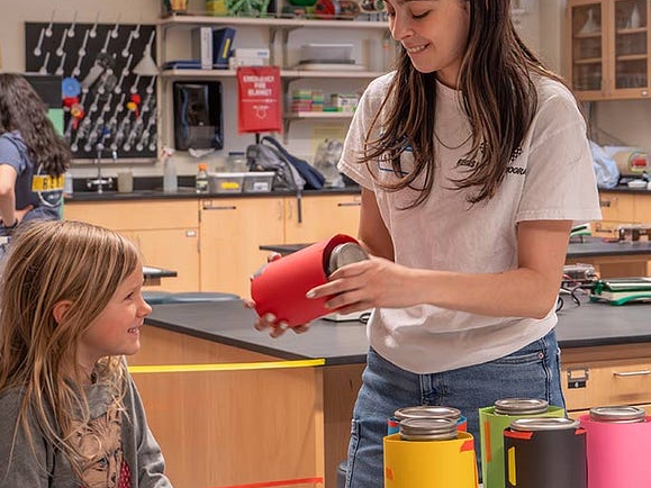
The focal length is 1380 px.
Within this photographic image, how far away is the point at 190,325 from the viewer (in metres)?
3.82

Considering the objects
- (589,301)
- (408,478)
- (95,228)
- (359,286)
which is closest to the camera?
(408,478)

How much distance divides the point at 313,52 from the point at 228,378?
6170 millimetres

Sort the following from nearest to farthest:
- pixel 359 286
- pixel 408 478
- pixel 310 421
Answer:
pixel 408 478 < pixel 359 286 < pixel 310 421

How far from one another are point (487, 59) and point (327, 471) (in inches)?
65.4

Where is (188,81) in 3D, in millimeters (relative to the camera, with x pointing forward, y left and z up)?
(9257, 922, 1093)

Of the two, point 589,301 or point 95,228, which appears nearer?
point 95,228

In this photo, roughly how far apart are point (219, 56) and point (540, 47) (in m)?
2.66

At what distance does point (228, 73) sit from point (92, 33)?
92cm

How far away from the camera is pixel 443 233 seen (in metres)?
1.99

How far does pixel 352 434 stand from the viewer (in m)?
2.13

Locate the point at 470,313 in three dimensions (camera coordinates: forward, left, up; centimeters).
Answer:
(188, -20, -9)

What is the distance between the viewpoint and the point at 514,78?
6.36ft

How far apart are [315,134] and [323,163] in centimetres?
23

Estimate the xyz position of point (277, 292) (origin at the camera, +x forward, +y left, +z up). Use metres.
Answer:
(1.88, 0.07, -0.07)

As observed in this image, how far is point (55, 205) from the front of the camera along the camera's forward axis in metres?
6.12

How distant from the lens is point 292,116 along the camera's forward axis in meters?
9.37

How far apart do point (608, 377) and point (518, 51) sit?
69.6 inches

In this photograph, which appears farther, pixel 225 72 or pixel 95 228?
pixel 225 72

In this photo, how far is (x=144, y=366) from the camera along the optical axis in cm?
402

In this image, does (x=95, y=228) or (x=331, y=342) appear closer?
(x=95, y=228)

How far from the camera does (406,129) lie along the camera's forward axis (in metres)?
2.04

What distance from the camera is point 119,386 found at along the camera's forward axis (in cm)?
211
